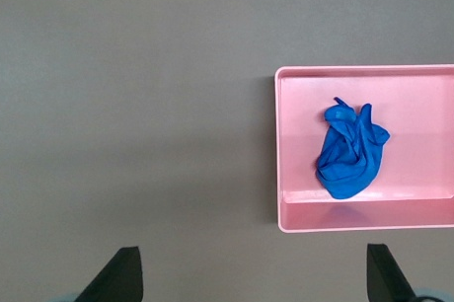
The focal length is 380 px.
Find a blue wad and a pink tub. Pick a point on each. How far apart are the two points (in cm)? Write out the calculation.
Blue wad: pixel (350, 152), depth ≈ 60.3 cm
Pink tub: pixel (386, 215), depth ≈ 60.8 cm
Difference across the image ≈ 11.7 cm
Depth difference = 60.8 - 60.3 = 0.5 cm
Distance = √(difference across the image² + depth difference²) = √(11.7² + 0.5²) = 11.7 cm
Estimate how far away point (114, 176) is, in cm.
64.3
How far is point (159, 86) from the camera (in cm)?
63.1
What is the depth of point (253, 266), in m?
0.663
